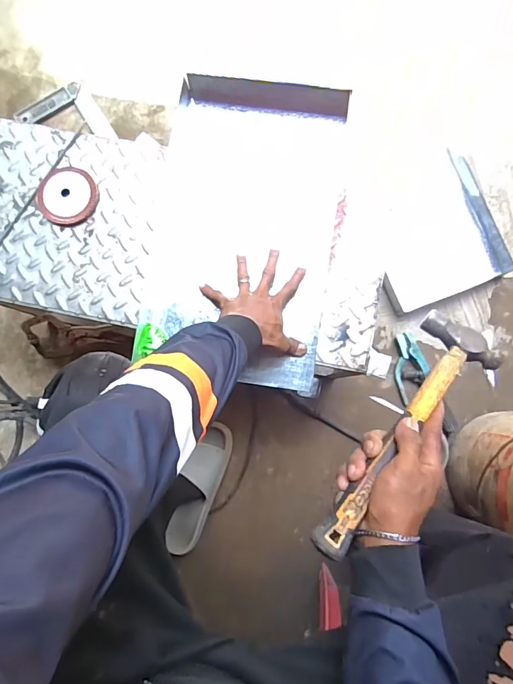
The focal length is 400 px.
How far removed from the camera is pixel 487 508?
2.203 ft

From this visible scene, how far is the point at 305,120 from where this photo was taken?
64.9 cm

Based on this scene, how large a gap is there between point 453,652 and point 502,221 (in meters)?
0.87

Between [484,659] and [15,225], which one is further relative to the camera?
[15,225]

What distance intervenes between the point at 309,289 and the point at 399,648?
0.44 m

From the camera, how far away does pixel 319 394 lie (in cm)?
88.7

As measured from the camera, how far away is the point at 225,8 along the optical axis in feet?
3.36

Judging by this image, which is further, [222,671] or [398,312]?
[398,312]

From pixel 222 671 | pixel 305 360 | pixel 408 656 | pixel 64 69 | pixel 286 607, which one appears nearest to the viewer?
pixel 408 656

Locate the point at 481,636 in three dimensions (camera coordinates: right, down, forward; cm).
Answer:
(20.3, 26.5, 36.3)

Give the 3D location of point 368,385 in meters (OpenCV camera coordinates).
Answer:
(0.244, 0.095, 0.873)

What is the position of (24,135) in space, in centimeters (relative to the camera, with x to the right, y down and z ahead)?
(-38.5, -34.3, 66.7)

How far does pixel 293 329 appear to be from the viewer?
2.029ft

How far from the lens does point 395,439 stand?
41.1 centimetres

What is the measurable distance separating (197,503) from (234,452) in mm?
127

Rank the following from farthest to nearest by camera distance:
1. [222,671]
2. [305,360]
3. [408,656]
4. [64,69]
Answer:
[64,69] > [305,360] > [222,671] > [408,656]

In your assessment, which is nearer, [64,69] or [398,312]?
[398,312]

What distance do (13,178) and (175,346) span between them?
0.49 m

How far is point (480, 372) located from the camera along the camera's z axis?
881 millimetres

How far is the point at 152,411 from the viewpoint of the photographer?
302 mm

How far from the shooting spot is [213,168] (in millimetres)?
651

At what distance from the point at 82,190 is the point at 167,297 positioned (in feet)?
0.74

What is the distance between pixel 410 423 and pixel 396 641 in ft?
0.62
